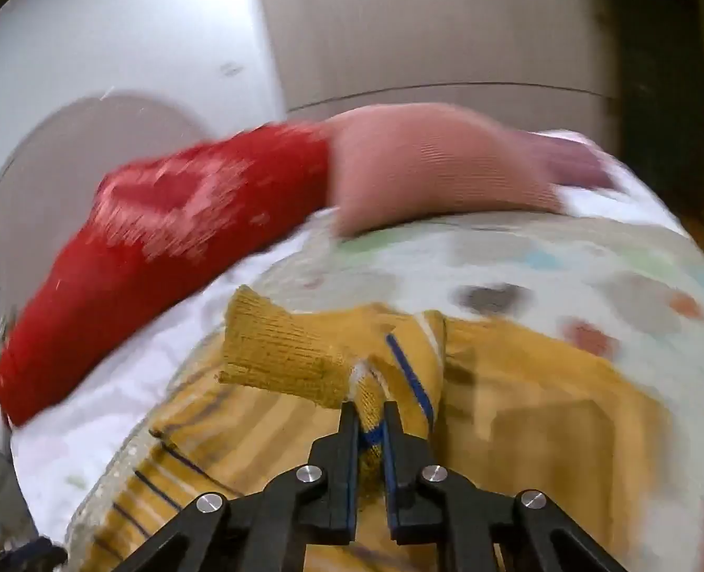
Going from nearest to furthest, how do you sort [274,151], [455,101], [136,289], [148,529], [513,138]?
[148,529]
[136,289]
[513,138]
[274,151]
[455,101]

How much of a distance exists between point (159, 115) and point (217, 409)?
1.65 meters

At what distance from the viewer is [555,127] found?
1465 mm

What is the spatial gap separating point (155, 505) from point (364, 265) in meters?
0.37

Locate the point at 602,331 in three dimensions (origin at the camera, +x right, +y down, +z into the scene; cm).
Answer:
(24.3, 3.7, 24.1)

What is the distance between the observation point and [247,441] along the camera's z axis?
0.23 metres

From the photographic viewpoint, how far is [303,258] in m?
0.49

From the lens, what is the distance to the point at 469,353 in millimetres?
255

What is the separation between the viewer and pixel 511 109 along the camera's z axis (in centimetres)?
154.0

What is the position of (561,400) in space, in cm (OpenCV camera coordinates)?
(14.6, 7.5, 17.8)

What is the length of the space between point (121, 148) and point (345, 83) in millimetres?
1428

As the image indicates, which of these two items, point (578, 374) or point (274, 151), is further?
point (274, 151)

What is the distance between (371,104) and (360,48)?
409 millimetres

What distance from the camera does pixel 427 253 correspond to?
1.386 feet

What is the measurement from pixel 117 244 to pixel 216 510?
49.2 cm

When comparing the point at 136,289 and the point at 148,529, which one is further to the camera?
the point at 136,289

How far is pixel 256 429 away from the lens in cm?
23.9

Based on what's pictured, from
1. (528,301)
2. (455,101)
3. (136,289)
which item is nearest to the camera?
(528,301)

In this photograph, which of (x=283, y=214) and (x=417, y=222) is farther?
(x=283, y=214)

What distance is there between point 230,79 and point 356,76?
810mm

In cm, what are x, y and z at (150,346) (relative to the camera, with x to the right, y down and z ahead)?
(-29.6, 7.9, 39.8)

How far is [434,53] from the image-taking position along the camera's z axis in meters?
1.52

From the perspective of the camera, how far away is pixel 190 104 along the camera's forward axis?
1.43 m
